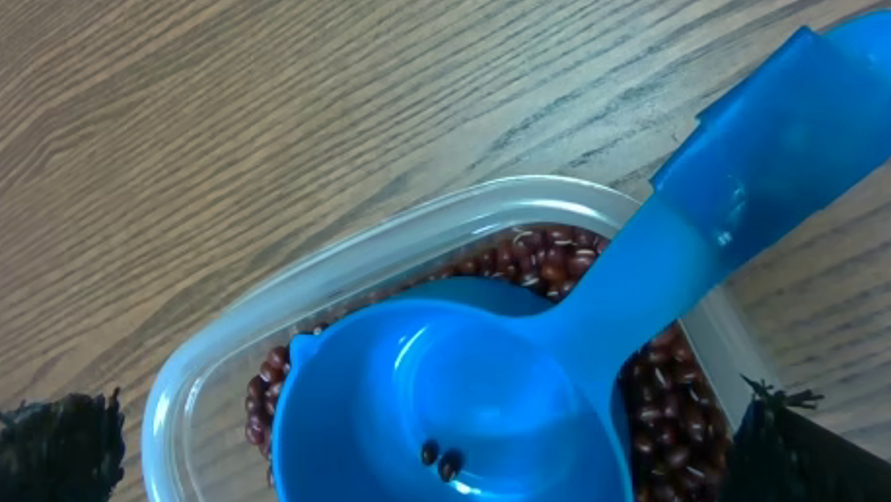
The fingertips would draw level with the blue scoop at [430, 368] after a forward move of 7.6 centimeters.
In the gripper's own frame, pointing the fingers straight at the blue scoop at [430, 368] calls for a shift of 0.1 centimeters to the left and 5.1 centimeters down.
